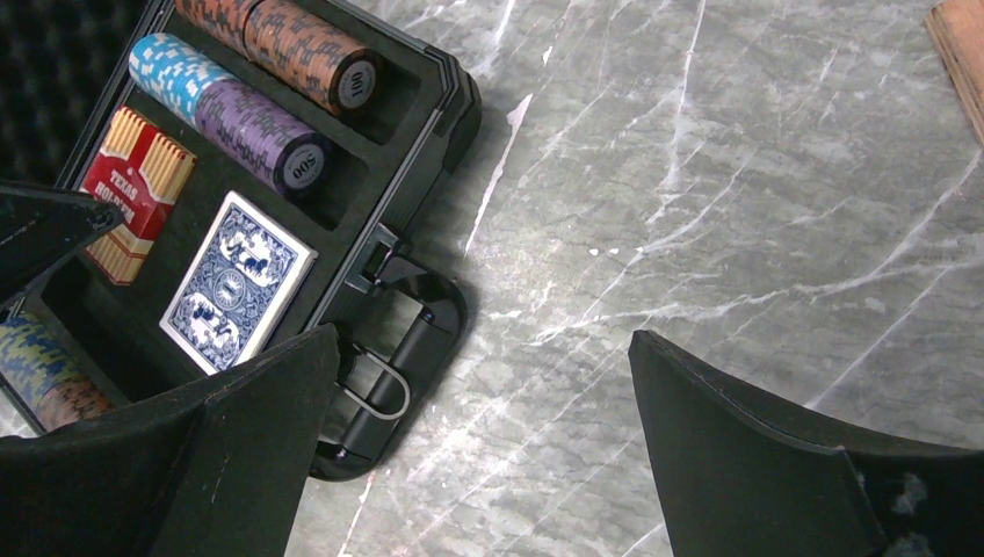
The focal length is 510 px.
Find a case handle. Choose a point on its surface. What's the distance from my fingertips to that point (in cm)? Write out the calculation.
Where the fingertips would meet: pixel (481, 339), depth ≈ 14.9 cm
Case handle: pixel (349, 457), depth ≈ 28.4 cm
Ahead = object depth - fingertip depth = 28.4 - 14.9 = 13.5 cm
Right of the fingertips ≈ -8.0 cm
Down from the fingertips ≈ 8.4 cm
Straight-line distance = sqrt(ahead^2 + right^2 + down^2) = sqrt(13.5^2 + (-8.0)^2 + 8.4^2) = 17.8 cm
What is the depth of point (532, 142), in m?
0.288
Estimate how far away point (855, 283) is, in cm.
23.4
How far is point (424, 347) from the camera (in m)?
0.279
